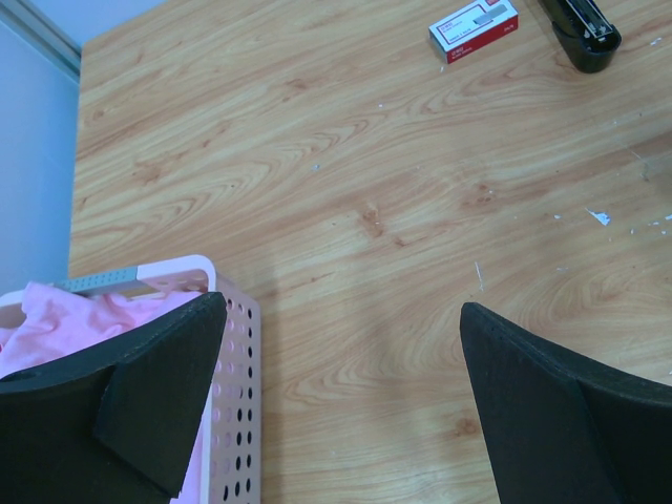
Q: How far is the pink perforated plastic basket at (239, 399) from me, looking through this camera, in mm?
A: 280 millimetres
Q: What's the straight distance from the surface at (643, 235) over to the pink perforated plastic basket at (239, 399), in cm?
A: 29.8 centimetres
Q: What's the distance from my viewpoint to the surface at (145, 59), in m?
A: 0.517 metres
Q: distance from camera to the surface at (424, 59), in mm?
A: 384 millimetres
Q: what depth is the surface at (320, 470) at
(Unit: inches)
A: 11.3 inches
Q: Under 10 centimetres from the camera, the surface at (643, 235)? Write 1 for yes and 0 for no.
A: 0
